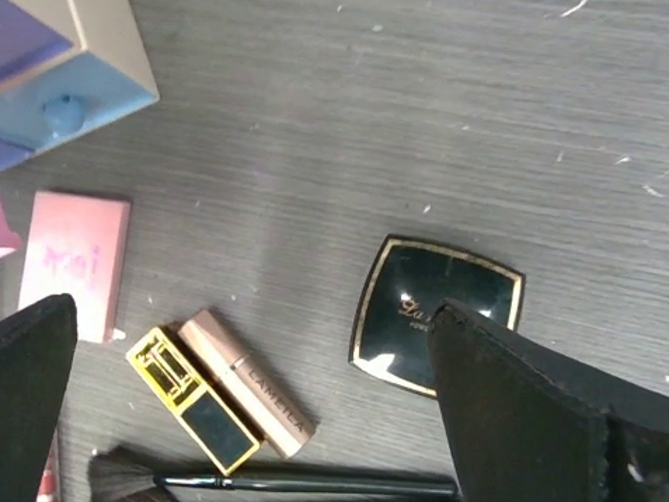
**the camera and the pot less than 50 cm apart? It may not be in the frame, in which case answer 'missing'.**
missing

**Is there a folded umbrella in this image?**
Nope

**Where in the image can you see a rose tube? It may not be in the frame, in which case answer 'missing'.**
[247, 376]

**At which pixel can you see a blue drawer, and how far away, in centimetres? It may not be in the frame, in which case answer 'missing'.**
[39, 103], 26 cm

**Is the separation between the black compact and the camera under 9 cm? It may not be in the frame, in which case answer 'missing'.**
Nope

